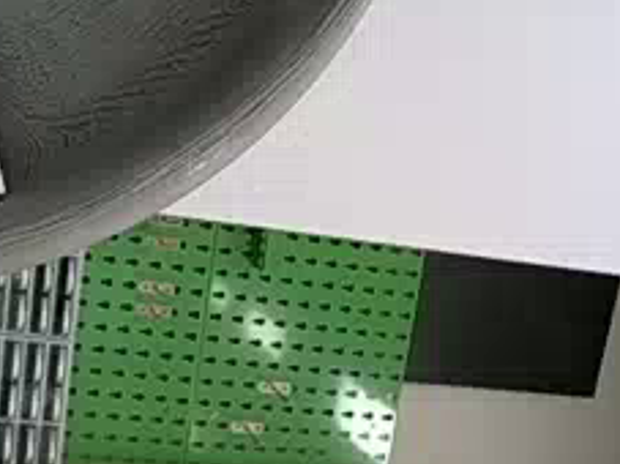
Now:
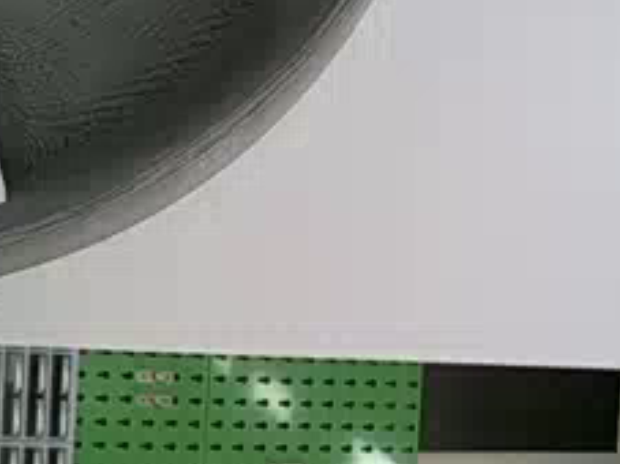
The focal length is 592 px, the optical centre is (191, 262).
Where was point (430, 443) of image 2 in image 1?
[416, 373]
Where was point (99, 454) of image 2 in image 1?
[98, 357]
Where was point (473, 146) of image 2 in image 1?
[492, 42]
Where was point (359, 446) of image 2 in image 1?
[347, 370]
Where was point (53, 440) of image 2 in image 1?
[55, 338]
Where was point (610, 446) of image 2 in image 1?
[588, 391]
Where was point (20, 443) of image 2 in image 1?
[24, 338]
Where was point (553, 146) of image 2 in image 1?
[570, 49]
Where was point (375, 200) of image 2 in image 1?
[391, 87]
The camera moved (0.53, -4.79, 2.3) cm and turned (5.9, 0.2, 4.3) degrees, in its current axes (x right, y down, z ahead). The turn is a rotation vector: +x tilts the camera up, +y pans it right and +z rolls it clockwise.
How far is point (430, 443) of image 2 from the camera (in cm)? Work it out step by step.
Same point in image 1: (416, 373)
Lens distortion: small
Corrected for the turn = (416, 373) rotated by (-5.9, -0.2, -4.3) degrees = (429, 420)
Disparity in y = 420 - 443 = -23 px
Pixels from centre = 420 - 262 = 158 px
Depth = (focal length × move down - pixels from centre × move ahead) / disparity = (592 × (-4.79) - 158 × 2.3) / (-23) = (-2835.68 - 363.4) / (-23) = -3199.08 / (-23) = 139.1 cm
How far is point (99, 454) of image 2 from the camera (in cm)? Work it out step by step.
Same point in image 1: (98, 357)
Lens distortion: small
Corrected for the turn = (98, 357) rotated by (-5.9, -0.2, -4.3) degrees = (104, 428)
Disparity in y = 428 - 454 = -26 px
Pixels from centre = 428 - 262 = 166 px
Depth = (focal length × move down - pixels from centre × move ahead) / disparity = (592 × (-4.79) - 166 × 2.3) / (-26) = (-2835.68 - 381.8) / (-26) = -3217.48 / (-26) = 123.7 cm
